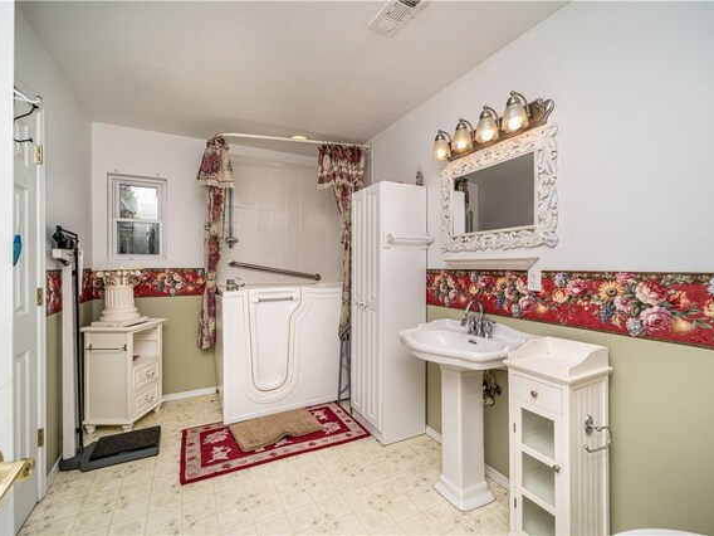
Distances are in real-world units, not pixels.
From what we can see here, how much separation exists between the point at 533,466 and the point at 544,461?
0.15 meters

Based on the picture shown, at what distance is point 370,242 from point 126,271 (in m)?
1.92

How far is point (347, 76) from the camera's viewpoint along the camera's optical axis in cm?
209

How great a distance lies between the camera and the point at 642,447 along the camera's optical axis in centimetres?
130

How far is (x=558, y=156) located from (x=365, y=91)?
1.33 m

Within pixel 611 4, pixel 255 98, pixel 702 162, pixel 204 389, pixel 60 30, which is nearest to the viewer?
pixel 702 162

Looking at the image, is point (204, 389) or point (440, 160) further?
point (204, 389)

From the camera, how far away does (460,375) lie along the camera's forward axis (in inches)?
67.9

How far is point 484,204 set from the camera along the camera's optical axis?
78.1 inches

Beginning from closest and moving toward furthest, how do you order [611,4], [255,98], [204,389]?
[611,4]
[255,98]
[204,389]

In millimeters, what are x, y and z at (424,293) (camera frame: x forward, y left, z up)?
(2449, -495, -189)

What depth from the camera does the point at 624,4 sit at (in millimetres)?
1339

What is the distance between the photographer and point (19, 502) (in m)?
1.52

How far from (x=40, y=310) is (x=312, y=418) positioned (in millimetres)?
1844

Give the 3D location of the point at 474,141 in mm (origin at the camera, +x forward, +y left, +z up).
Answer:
(1980, -699, 753)

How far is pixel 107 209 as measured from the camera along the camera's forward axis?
2.84 m

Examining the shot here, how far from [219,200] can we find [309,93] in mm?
1242

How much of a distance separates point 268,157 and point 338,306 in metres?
1.69

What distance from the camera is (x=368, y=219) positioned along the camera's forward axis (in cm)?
241

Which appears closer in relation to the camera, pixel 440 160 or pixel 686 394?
pixel 686 394

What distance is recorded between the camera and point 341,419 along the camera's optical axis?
265 cm

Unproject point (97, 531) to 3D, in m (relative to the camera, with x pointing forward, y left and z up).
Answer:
(1.54, 1.21, -1.23)

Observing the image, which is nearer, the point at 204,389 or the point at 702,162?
the point at 702,162
